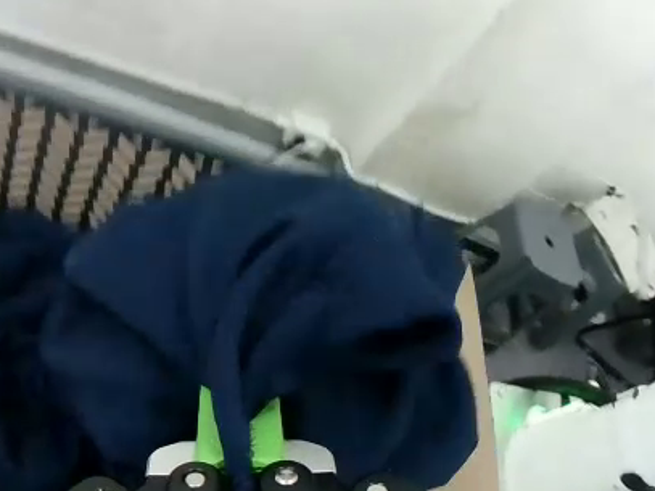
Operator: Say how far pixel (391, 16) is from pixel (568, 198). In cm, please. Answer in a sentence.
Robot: Measured point to point, pixel (391, 16) and pixel (568, 198) are 102.7 cm apart.
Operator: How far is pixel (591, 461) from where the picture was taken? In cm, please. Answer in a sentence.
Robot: The range from the camera to pixel (591, 461) is 56.1 cm.
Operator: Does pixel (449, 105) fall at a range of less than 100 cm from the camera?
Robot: no
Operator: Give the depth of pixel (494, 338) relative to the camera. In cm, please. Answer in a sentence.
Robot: The camera is separated from pixel (494, 338) by 185.5 cm.
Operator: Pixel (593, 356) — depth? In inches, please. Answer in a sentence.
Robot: Relative to the camera, pixel (593, 356) sits at a depth of 84.4 in.
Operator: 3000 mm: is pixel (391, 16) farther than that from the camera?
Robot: no
